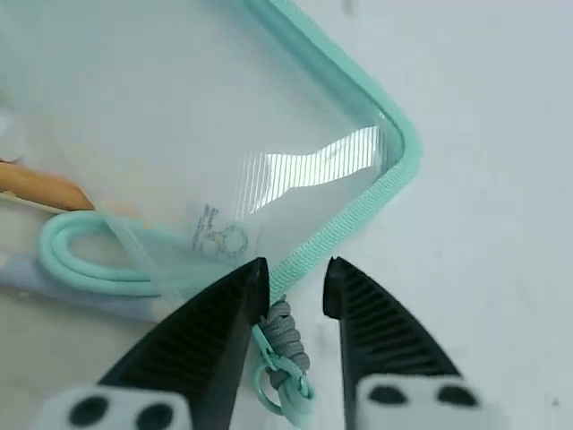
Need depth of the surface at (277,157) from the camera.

197mm.

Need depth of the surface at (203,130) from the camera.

195mm.

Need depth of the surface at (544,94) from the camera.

229mm.

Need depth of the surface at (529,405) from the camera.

184mm.

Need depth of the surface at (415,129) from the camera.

209mm.

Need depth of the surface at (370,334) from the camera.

97mm.

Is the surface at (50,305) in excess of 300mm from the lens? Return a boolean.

False

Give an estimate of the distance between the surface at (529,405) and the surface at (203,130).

198mm.

